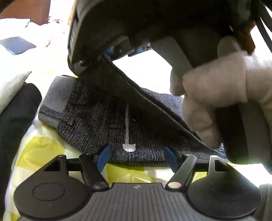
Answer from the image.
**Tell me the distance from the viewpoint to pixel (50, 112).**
150 millimetres

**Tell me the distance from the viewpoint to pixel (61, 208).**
37 millimetres

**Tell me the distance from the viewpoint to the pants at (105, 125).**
182 millimetres

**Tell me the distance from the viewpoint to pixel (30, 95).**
139 millimetres

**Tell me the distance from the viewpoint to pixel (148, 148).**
181 millimetres

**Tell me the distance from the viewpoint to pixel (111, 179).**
135 millimetres

